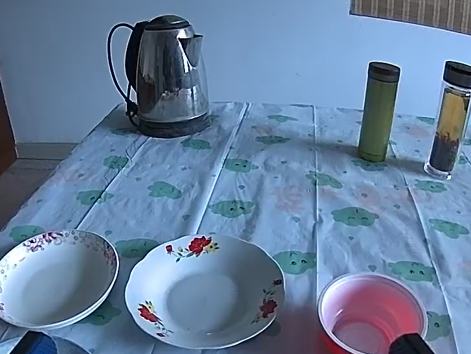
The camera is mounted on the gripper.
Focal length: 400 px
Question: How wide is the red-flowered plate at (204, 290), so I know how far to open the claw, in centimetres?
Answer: Roughly 17.6 cm.

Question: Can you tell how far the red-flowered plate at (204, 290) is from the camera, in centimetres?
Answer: Roughly 46.8 cm.

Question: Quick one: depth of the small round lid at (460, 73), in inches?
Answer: Roughly 22.1 in.

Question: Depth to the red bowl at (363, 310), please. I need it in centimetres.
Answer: Roughly 41.8 cm.

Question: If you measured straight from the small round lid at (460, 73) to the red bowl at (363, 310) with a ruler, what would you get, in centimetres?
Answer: Roughly 45.6 cm.

